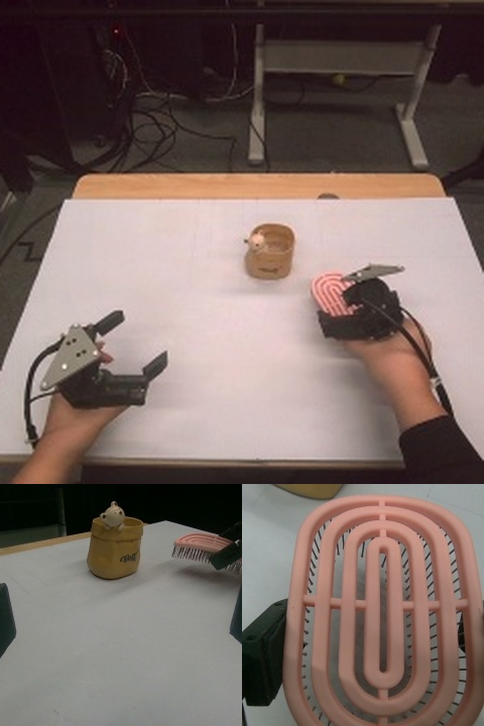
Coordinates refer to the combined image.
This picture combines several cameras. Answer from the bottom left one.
Tell me the width of the pot at pixel (115,547) in the real world. Answer in centimeters. No need to be exact. Reply in plain English.
Answer: Probably around 7cm.
